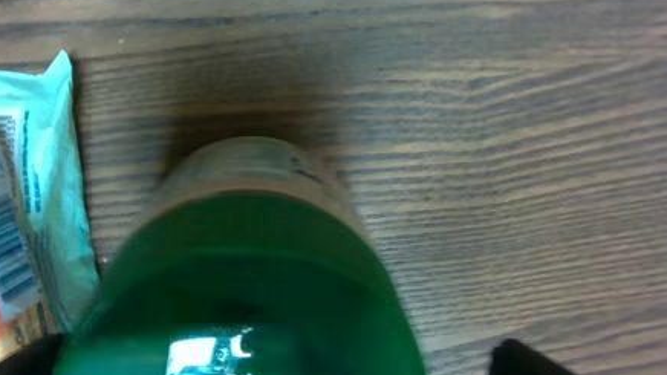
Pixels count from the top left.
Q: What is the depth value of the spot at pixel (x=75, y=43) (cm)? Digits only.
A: 13.9
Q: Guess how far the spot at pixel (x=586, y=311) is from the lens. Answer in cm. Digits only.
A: 19.0
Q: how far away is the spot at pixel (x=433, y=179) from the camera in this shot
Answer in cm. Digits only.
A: 16.7
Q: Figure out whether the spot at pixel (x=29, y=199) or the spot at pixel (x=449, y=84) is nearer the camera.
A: spot at pixel (x=29, y=199)
